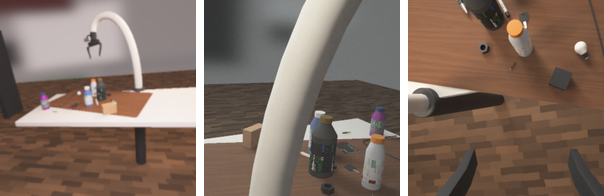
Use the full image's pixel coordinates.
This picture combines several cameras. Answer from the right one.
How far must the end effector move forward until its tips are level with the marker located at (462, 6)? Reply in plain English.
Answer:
Counting only the direction the gripper points, the marker located at (462, 6) is ahead of the jaw tips by 39.0cm.
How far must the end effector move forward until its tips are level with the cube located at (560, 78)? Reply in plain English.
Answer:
Counting only the direction the gripper points, the cube located at (560, 78) is ahead of the jaw tips by 23.3cm.
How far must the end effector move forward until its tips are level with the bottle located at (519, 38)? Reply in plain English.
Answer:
Counting only the direction the gripper points, the bottle located at (519, 38) is ahead of the jaw tips by 22.5cm.
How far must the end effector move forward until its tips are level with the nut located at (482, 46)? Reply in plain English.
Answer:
Counting only the direction the gripper points, the nut located at (482, 46) is ahead of the jaw tips by 34.0cm.
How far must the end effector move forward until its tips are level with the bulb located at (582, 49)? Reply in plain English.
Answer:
Counting only the direction the gripper points, the bulb located at (582, 49) is ahead of the jaw tips by 27.2cm.
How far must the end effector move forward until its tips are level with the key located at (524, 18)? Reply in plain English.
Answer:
Counting only the direction the gripper points, the key located at (524, 18) is ahead of the jaw tips by 35.6cm.
